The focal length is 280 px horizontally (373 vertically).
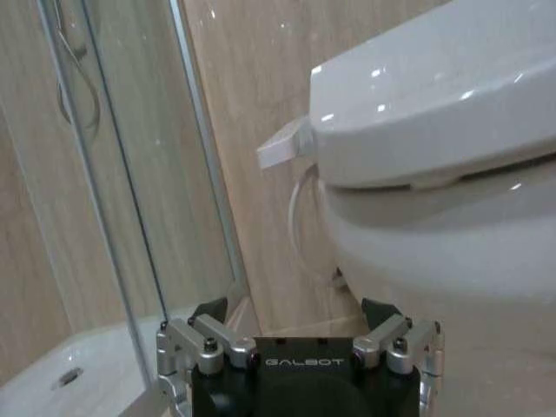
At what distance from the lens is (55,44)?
1.804 ft

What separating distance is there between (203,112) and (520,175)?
35.68 inches

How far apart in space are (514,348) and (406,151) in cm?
13.3

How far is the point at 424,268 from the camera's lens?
0.223 m

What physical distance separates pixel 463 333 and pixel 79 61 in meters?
1.334

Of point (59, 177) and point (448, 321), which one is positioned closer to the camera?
point (448, 321)

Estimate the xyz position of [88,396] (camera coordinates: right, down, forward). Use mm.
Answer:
(-613, 440, 888)

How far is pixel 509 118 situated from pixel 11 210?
1572mm

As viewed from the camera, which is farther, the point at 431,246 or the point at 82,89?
the point at 82,89

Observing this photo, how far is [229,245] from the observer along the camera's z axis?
1002mm

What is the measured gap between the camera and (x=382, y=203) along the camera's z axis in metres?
0.242

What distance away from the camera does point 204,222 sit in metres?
1.014

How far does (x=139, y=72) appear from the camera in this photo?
100.7 cm

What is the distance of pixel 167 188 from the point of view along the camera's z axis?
1.034 m

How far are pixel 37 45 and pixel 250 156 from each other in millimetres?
931

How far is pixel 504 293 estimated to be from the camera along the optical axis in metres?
0.195

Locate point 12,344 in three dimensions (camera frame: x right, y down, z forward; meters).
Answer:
(-1.027, 0.380, 1.073)

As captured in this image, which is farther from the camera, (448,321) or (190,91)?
(190,91)

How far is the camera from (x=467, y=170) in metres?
0.188

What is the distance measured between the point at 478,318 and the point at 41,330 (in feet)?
4.990

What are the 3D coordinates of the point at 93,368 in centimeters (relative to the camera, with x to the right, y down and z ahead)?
(-68.9, 43.2, 102.6)
